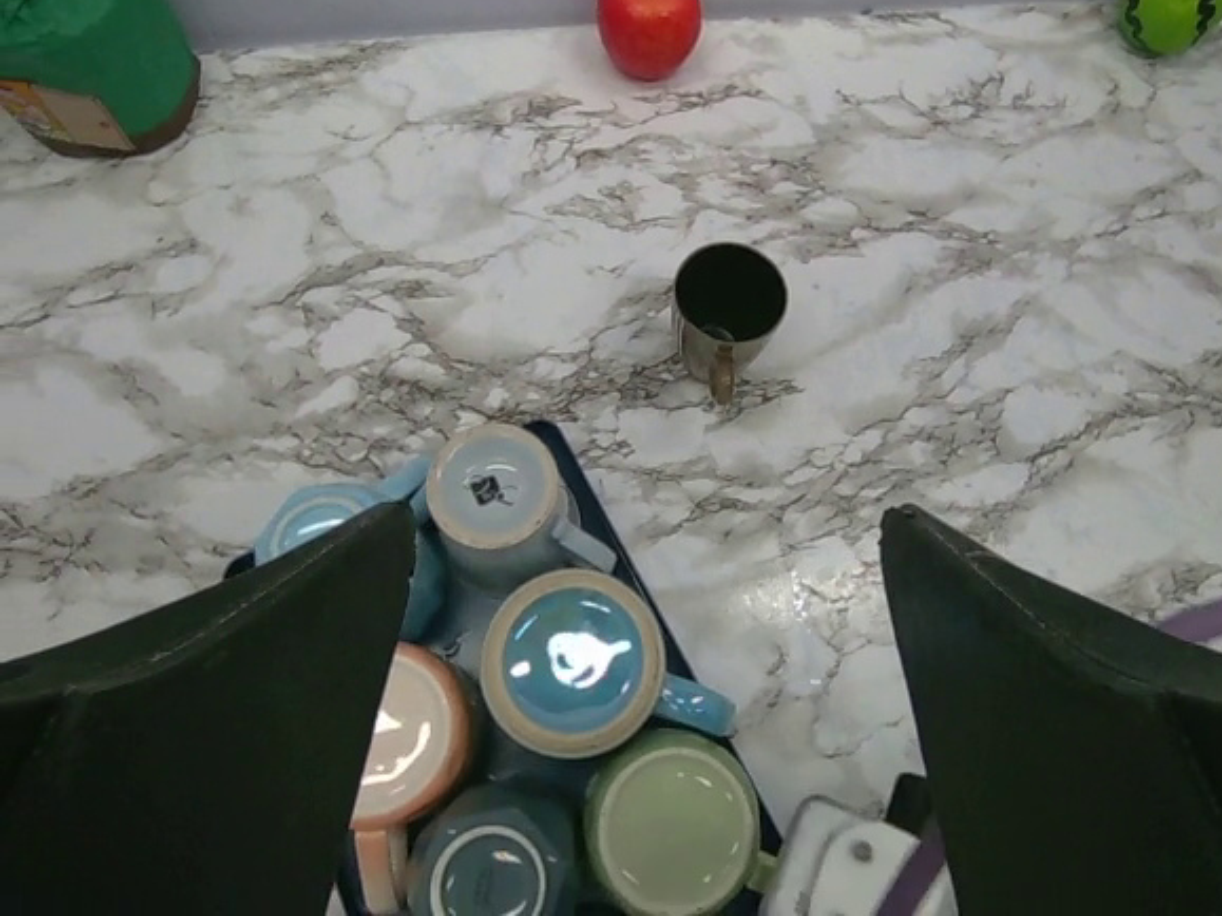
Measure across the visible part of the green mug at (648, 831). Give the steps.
Actual size ≈ 8.1 cm
Edges: (586, 850), (757, 800)
Size in the image = sqrt((757 - 586)^2 + (850 - 800)^2) = 178 px
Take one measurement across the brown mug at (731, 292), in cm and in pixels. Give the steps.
Actual size ≈ 8.1 cm
Edges: (685, 364), (757, 252)
Size in the image = sqrt((757 - 685)^2 + (364 - 252)^2) = 133 px
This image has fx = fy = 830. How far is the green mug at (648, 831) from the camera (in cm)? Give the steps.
Depth = focal length * actual size / size in the image = 830 * 8.1 / 178 = 37.8 cm
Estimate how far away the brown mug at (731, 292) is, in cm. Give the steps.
Depth = focal length * actual size / size in the image = 830 * 8.1 / 133 = 50.5 cm
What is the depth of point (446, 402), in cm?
53.1
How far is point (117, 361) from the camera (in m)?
0.514
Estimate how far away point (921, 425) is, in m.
0.564
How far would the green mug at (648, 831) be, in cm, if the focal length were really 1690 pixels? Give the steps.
Depth = focal length * actual size / size in the image = 1690 * 8.1 / 178 = 76.9 cm
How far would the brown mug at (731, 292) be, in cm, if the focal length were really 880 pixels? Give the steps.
Depth = focal length * actual size / size in the image = 880 * 8.1 / 133 = 53.6 cm
